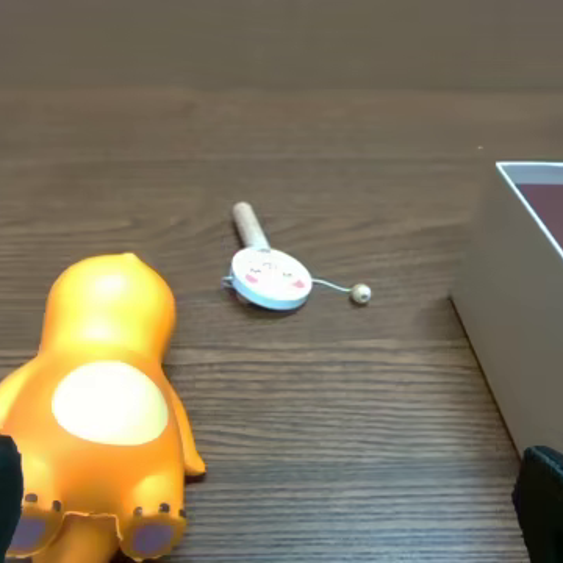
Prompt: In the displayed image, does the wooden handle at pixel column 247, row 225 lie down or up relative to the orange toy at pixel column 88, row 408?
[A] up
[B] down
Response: [A]

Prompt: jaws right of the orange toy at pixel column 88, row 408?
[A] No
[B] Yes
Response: [B]

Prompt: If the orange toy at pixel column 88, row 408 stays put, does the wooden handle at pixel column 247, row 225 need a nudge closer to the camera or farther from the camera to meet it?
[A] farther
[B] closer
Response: [B]

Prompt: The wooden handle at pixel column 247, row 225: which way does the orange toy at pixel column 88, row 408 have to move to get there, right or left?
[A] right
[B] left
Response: [A]

